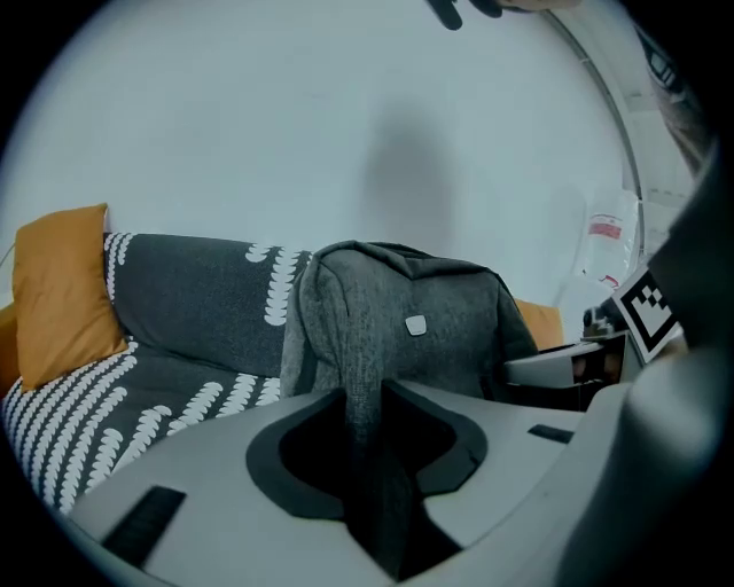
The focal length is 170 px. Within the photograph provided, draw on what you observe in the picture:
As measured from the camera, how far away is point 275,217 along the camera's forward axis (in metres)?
0.347

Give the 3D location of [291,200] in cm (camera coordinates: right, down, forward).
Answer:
(-16.8, -21.1, 34.0)

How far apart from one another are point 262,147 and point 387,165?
11.39 inches

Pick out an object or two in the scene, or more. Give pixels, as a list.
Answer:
- small pale badge (415, 327)

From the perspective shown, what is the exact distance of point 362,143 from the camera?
31.6 cm

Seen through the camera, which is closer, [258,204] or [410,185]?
[258,204]

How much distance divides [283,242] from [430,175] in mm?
390

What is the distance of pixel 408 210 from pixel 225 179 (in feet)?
1.464

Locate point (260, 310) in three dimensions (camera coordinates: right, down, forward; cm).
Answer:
(-22.3, 3.3, 32.9)

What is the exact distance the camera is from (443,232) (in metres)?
0.422

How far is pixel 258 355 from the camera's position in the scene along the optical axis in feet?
1.129

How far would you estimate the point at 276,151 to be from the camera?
29.2 centimetres

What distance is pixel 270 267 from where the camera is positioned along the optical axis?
331mm

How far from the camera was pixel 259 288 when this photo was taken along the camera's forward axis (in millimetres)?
325

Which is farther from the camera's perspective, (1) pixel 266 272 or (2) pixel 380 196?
(2) pixel 380 196

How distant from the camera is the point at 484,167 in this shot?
0.368 m

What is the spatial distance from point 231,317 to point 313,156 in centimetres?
39.5
